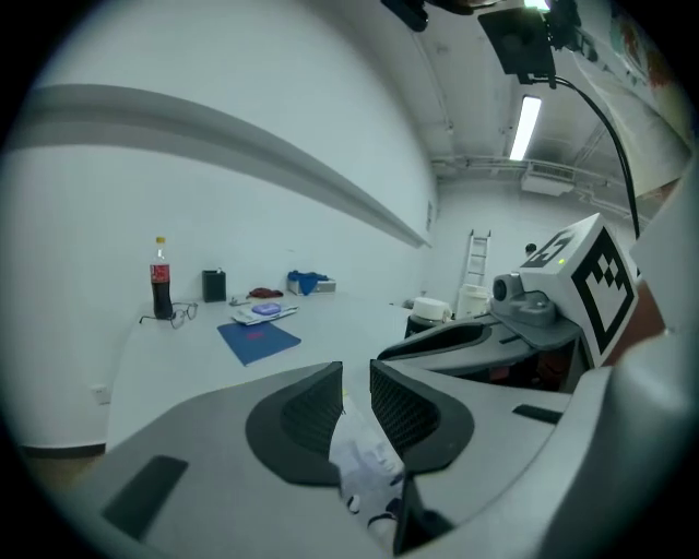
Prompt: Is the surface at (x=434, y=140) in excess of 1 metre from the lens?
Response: Yes

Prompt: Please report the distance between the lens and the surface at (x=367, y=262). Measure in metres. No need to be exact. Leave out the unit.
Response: 1.6

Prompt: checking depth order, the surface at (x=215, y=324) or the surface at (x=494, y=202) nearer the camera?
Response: surface at (x=215, y=324)

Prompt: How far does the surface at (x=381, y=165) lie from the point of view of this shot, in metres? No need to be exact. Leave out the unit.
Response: 1.3

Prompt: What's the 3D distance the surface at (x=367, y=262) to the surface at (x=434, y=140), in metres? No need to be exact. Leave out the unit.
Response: 2.4

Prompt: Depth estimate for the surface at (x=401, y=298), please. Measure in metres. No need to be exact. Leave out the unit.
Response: 2.6

